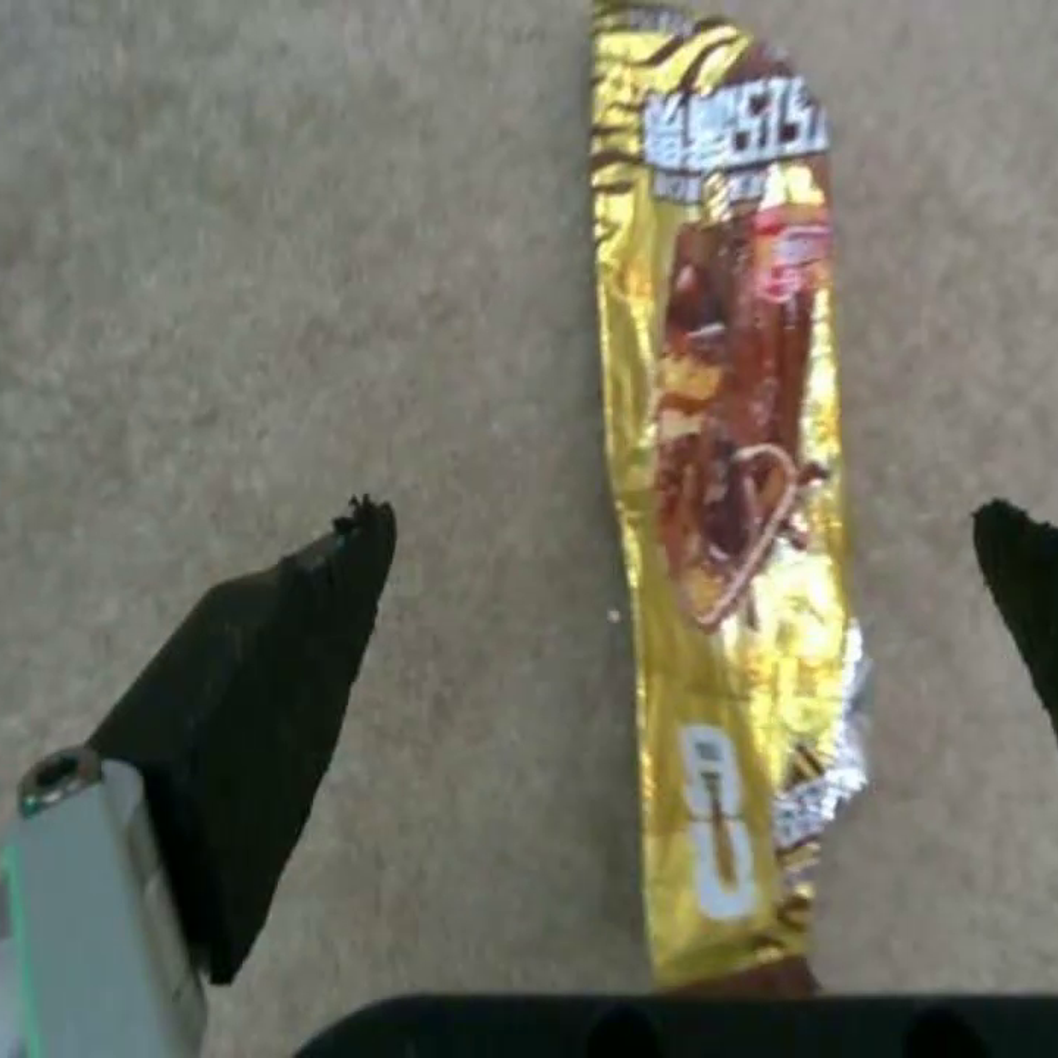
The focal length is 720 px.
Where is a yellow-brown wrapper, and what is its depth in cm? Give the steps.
Location: (728, 443)
Edge pixels: (615, 504), (842, 488)
Span in pixels = √((842 - 615)² + (504 - 488)²) = 228 px
Real span ≈ 6.4 cm
Distance from the camera = focal length · real span / span in pixels = 720 · 6.4 / 228 = 20.2 cm
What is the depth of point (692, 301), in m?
0.201
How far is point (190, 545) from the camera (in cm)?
17.3
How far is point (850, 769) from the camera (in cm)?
19.0
